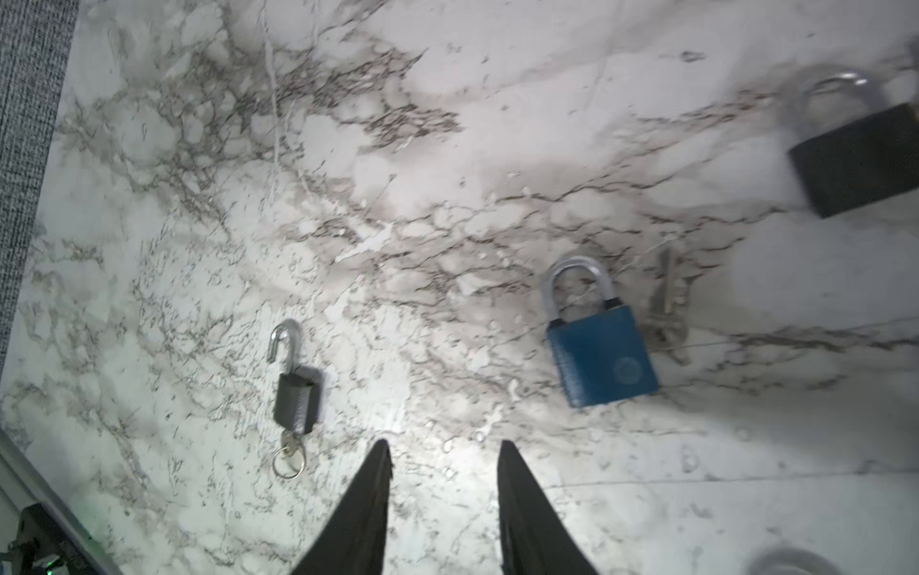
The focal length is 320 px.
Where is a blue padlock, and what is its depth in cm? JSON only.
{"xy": [598, 344], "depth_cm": 13.9}
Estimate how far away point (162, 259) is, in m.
0.29
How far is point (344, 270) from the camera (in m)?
0.21
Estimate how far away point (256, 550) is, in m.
0.22
